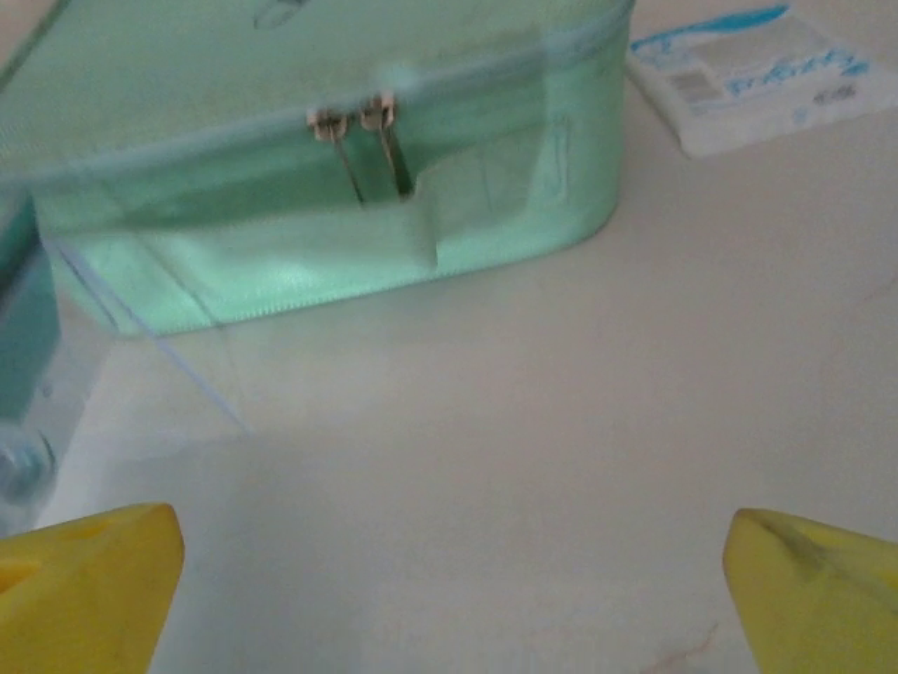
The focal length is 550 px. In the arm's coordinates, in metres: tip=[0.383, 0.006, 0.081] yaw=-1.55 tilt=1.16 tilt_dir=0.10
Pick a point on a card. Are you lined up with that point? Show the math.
Card: at (21, 323)
Where the gripper would land if it went straight down: (501, 624)
Error right in the picture ≈ -0.097 m
Error up in the picture ≈ 0.047 m
Picture right, in the arm's axes = (cos(yaw), sin(yaw)) = (cos(-1.55), sin(-1.55)) = (0.021, -1.000)
Picture up, in the arm's axes = (-sin(yaw), cos(yaw)) = (1.000, 0.021)
Move = error right · picture right + error up · picture up = -0.097 · (0.021, -1.000) + 0.047 · (1.000, 0.021) = (0.045, 0.098) m
Goal = tip + move = (0.383, 0.006) + (0.045, 0.098) = (0.428, 0.104) m
Length of the move = √(0.045² + 0.098²) = 0.108 m
Lined up (within 0.02 m)? 0.108 ≥ 0.02, so no
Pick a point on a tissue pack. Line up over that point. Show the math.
Tissue pack: at (751, 70)
Where the gripper would land if it went straight down: (501, 624)
Error right in the picture ≈ 0.139 m
Error up in the picture ≈ 0.241 m
Picture right, in the arm's axes = (cos(yaw), sin(yaw)) = (cos(-1.55), sin(-1.55)) = (0.021, -1.000)
Picture up, in the arm's axes = (-sin(yaw), cos(yaw)) = (1.000, 0.021)
Move = error right · picture right + error up · picture up = 0.139 · (0.021, -1.000) + 0.241 · (1.000, 0.021) = (0.244, -0.134) m
Goal = tip + move = (0.383, 0.006) + (0.244, -0.134) = (0.627, -0.128) m
Length of the move = √(0.244² + (-0.134)²) = 0.278 m
Lined up already (within 0.02 m)? 0.278 ≥ 0.02, so no
